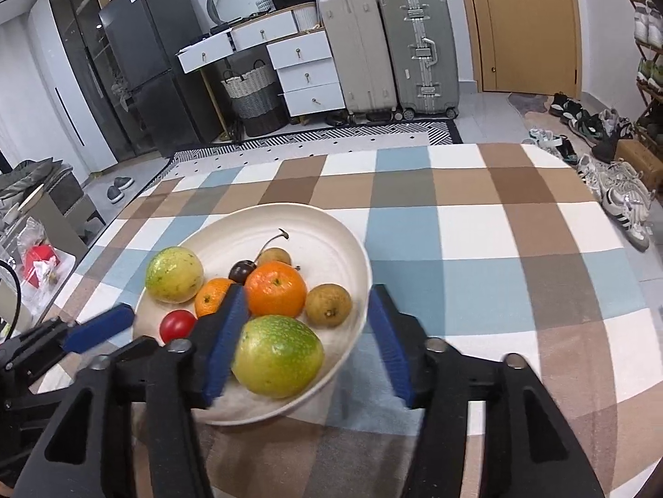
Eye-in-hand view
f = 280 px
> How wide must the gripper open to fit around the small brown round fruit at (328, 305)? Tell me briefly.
Around 30 mm across.
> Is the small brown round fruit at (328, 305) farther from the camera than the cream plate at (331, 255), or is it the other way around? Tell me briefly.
It would be the cream plate.
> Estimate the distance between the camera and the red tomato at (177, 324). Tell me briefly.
Estimated at 183 mm.
